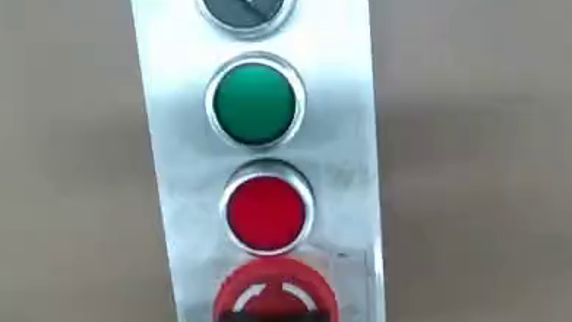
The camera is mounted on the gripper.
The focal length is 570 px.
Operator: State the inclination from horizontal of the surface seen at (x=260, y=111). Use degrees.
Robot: 0
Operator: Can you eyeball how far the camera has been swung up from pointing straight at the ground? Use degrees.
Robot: 13
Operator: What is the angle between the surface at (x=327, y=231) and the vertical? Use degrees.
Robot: 85
